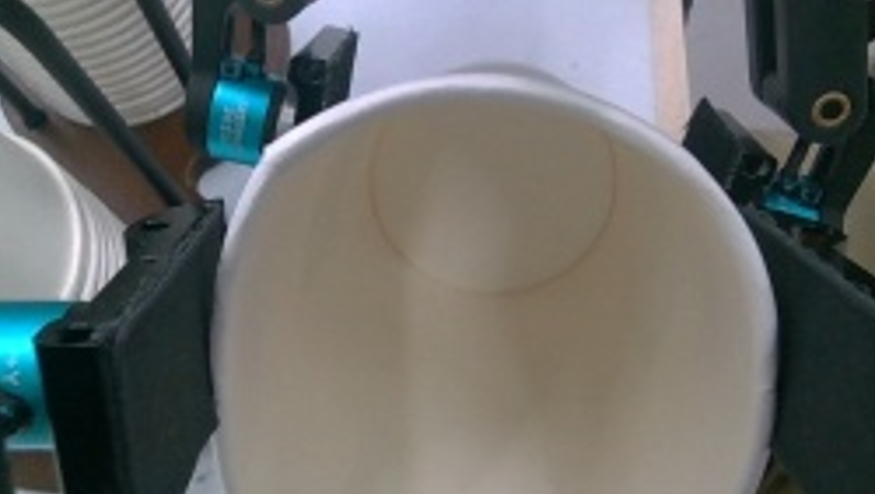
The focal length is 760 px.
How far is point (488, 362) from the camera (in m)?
0.136
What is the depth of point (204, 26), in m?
0.120
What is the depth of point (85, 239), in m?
0.194
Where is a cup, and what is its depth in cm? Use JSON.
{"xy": [495, 320], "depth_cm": 14.6}
